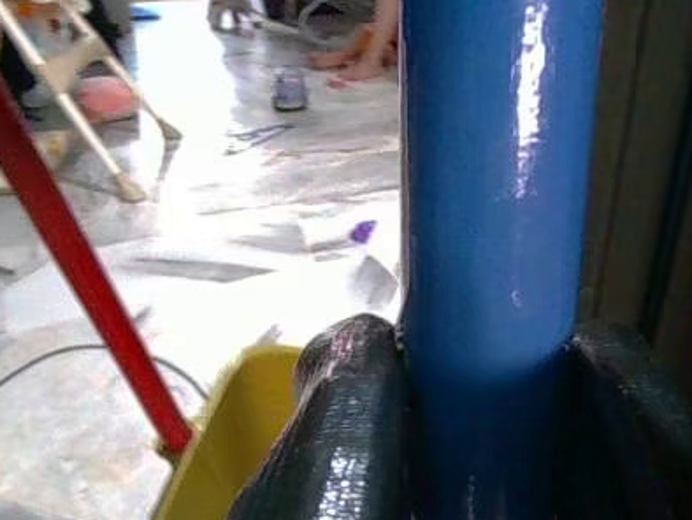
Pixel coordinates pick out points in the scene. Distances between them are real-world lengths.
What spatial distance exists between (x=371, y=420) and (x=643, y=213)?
656mm

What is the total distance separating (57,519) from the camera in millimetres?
1064

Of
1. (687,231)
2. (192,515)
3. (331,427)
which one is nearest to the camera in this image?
(331,427)

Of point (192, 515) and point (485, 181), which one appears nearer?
point (485, 181)

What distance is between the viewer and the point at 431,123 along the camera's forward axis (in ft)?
0.254

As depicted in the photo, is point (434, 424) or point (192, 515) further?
point (192, 515)

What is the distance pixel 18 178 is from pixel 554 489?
1.433 ft

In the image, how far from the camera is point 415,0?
7.6 centimetres

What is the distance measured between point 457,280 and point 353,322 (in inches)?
0.89

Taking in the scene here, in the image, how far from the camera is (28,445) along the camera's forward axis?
1206mm

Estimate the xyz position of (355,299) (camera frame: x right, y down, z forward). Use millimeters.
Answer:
(20, 84, 1530)

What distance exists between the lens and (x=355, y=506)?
0.198 ft

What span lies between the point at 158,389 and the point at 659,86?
0.474 metres

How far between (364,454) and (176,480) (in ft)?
1.651

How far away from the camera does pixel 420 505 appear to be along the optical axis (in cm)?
8.7

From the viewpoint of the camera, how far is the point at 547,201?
7.6cm

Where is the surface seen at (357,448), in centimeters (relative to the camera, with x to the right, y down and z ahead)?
(0.1, 1.8, 6.6)

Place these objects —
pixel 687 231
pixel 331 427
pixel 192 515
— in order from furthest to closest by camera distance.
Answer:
pixel 687 231, pixel 192 515, pixel 331 427

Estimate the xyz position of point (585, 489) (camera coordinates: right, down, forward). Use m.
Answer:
(0.025, 0.024, 0.073)

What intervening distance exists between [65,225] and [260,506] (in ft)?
1.496

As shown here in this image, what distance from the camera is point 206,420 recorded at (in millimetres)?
573

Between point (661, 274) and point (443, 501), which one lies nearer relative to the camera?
point (443, 501)

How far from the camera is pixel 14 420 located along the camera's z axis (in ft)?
4.140
